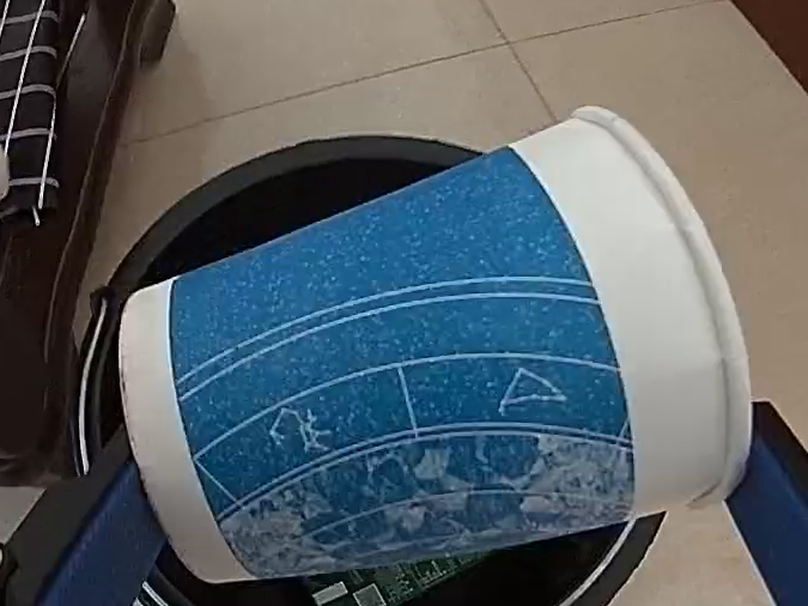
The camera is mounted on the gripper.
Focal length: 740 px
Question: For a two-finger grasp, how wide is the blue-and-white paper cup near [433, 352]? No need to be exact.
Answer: Somewhere near 6 cm.

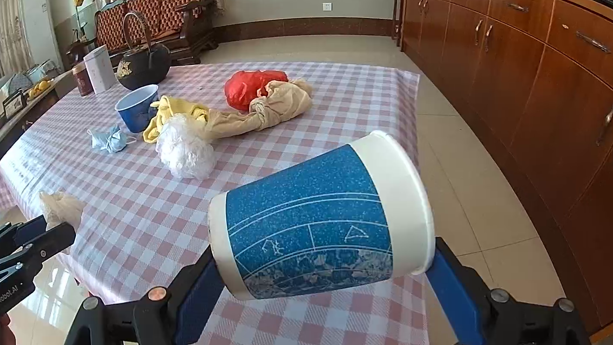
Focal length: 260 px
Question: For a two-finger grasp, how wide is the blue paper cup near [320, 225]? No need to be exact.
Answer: Somewhere near 6 cm.

